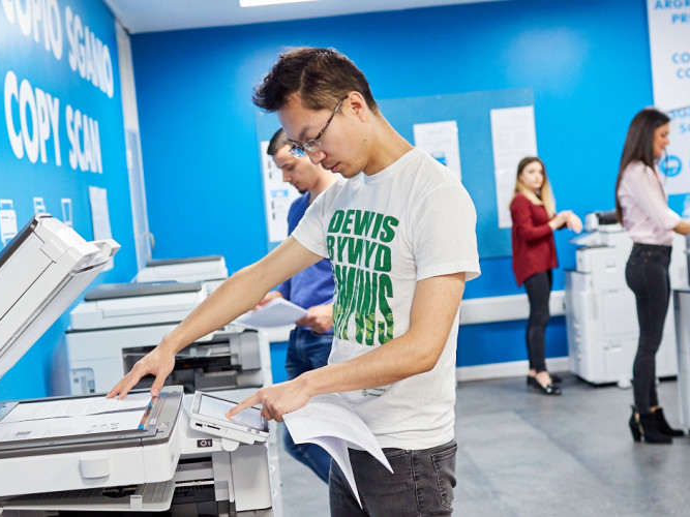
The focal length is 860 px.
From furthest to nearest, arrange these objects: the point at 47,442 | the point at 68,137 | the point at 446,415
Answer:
the point at 68,137
the point at 446,415
the point at 47,442

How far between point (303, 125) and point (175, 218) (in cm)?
474

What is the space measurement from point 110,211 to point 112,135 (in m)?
0.61

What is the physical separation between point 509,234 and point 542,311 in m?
0.77

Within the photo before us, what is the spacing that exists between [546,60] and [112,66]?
306cm

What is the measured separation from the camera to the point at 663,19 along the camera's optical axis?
20.7 ft

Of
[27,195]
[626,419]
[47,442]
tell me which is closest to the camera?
[47,442]

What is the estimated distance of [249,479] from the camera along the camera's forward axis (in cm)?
154

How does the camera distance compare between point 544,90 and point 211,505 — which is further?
point 544,90

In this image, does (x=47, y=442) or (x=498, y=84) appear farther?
(x=498, y=84)

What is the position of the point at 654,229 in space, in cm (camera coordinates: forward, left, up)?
(408, -142, 14)

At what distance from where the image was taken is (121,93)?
5.48 m

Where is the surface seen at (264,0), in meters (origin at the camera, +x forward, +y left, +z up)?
(5.24, 0.49, 1.58)

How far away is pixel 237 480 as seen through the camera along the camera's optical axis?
1539 mm

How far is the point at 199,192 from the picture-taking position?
6116 mm

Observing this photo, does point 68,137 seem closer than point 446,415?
No

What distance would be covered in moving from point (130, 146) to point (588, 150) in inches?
128

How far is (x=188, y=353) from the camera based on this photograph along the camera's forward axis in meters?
2.95

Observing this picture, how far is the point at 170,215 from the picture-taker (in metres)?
6.10

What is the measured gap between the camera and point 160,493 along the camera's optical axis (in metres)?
1.46

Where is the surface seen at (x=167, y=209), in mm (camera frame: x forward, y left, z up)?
(6098, 1279, 353)

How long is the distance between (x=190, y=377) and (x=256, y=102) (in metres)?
1.67

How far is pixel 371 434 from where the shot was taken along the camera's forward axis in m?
1.43
